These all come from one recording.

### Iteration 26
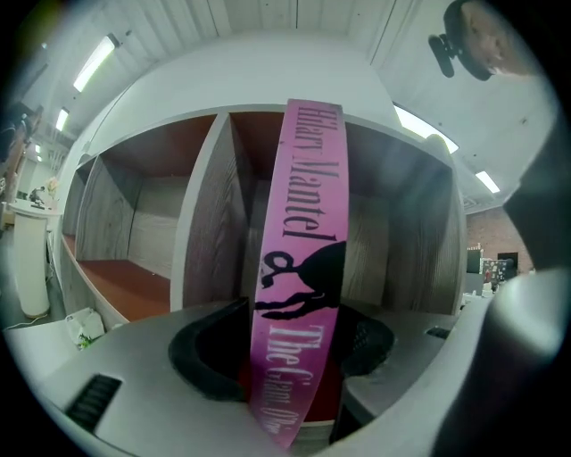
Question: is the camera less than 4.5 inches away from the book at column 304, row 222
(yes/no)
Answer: yes

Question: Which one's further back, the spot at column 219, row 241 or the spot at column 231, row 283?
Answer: spot at column 231, row 283

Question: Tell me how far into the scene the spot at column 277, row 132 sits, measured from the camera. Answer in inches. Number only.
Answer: 4


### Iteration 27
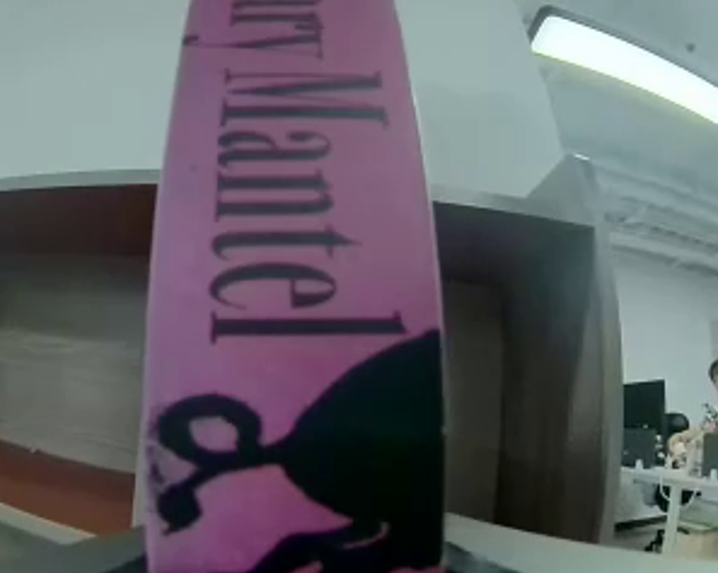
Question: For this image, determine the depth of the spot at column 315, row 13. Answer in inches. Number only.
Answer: 4

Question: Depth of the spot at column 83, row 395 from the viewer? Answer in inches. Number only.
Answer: 11

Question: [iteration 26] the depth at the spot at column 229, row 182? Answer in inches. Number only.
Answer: 5

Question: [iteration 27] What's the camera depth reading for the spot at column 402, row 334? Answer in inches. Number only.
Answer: 3

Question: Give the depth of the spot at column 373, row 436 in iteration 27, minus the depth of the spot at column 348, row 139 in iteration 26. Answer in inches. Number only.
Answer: -2

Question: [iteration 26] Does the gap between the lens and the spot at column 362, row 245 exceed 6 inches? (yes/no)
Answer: yes

